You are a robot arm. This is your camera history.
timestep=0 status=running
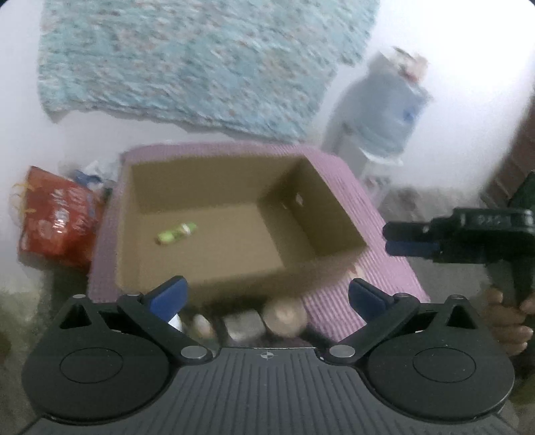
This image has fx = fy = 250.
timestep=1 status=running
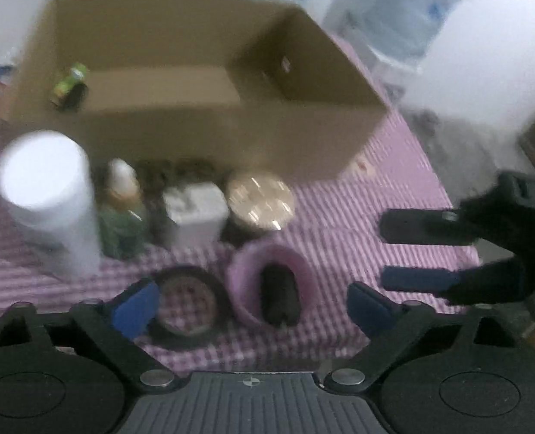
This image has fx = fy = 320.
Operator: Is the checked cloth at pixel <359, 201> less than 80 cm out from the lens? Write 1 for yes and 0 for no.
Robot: 1
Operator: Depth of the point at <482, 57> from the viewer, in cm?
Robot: About 126.0 cm.
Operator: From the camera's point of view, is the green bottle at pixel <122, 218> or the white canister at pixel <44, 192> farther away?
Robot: The green bottle.
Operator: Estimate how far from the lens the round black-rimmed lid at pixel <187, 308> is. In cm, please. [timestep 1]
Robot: About 21.5 cm.
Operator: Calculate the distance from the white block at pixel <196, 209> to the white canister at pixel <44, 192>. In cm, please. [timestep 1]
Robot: About 10.3 cm.
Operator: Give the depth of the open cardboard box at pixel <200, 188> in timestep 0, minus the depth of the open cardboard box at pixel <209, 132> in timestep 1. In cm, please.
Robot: 19.5 cm.
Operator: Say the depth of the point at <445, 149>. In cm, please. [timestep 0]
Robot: About 138.6 cm.
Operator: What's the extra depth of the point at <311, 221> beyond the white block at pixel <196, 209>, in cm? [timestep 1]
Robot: About 8.4 cm.
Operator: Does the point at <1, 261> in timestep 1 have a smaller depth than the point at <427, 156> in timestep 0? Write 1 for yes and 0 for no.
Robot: 1
